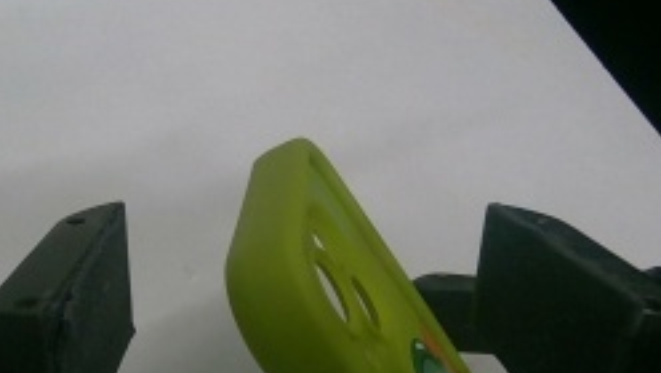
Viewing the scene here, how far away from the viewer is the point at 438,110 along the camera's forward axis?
1.086ft

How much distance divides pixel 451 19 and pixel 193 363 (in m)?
0.287

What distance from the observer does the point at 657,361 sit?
0.252ft

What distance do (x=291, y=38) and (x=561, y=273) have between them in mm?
226

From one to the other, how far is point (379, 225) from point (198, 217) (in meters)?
0.088

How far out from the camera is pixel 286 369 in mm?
87

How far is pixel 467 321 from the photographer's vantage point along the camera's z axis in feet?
0.588

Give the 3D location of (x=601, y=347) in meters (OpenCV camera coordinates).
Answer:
(0.036, 0.022, 0.082)

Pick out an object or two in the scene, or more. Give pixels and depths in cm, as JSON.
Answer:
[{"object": "case", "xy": [347, 345], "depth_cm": 9.0}]

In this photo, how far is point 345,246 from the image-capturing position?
11.7 cm

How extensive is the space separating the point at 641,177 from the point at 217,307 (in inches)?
13.12

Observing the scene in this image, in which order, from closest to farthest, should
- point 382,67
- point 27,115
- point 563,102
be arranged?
1. point 27,115
2. point 382,67
3. point 563,102

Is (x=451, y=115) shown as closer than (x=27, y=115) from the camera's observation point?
No

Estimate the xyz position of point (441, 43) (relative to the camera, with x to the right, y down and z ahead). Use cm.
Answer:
(6.4, -8.4, 36.5)

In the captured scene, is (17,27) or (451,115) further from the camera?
(451,115)

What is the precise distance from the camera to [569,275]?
0.090m

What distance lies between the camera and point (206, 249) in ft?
0.676

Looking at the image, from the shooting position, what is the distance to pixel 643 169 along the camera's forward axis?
0.426 m
